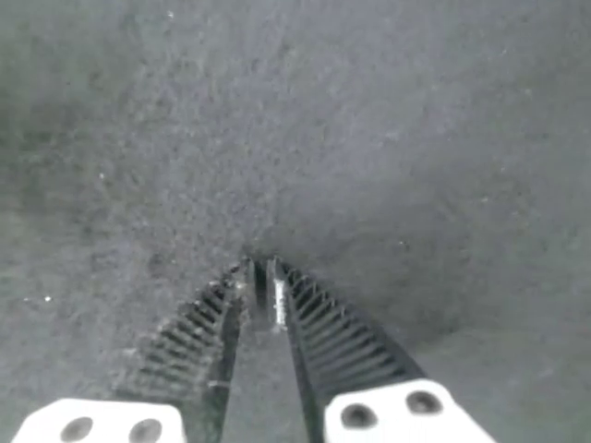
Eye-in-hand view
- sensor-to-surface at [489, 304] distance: 0.125 meters
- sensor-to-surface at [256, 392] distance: 0.130 meters
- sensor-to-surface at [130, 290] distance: 0.117 meters
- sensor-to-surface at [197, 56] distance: 0.101 meters
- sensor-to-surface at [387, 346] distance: 0.092 meters
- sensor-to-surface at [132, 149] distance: 0.106 meters
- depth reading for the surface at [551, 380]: 0.135 meters
